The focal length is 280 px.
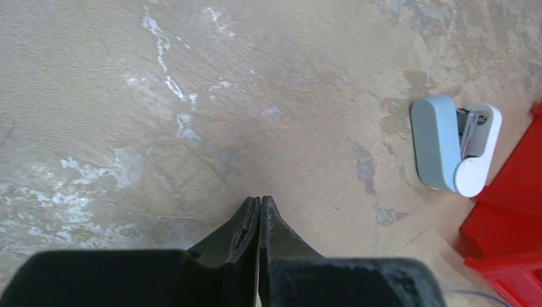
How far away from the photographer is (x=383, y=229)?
0.628 feet

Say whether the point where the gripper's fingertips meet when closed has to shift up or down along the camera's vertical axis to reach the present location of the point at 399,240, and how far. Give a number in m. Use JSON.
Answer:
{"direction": "down", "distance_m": 0.035}

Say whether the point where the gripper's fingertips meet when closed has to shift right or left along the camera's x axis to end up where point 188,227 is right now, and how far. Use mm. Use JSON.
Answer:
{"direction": "left", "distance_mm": 39}

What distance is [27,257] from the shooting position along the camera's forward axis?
0.422ft

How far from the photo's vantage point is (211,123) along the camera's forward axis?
149 mm

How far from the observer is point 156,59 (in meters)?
0.137

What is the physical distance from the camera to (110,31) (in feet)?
0.426

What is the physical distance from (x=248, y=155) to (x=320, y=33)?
0.084 metres

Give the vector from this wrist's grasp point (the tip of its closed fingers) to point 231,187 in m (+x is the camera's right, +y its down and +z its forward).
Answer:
(-0.017, -0.007, 0.007)

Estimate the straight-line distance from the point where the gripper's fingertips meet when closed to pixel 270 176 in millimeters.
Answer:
19

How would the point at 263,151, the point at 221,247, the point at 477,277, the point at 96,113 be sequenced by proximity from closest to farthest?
1. the point at 221,247
2. the point at 96,113
3. the point at 263,151
4. the point at 477,277

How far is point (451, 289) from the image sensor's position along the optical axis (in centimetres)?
21.9

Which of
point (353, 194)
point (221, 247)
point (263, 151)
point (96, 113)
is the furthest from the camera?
point (353, 194)

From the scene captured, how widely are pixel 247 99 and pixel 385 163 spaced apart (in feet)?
0.338

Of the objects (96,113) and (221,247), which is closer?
(221,247)

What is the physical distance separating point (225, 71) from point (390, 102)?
0.109 metres

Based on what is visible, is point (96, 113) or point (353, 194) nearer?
point (96, 113)

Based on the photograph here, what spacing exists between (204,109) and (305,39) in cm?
7.1

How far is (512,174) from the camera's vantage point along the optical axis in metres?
0.211

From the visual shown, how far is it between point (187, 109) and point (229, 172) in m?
0.041

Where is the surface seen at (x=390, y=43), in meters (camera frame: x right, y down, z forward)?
(0.076, -0.074, 0.178)

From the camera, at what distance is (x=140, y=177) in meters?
0.140

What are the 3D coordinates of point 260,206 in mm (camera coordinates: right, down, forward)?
(-7, 23, 124)

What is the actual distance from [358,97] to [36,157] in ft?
0.574

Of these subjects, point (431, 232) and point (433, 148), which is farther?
point (431, 232)

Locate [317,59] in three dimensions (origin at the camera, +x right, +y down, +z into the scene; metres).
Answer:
(0.025, -0.057, 0.164)

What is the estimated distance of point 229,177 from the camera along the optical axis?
154 millimetres
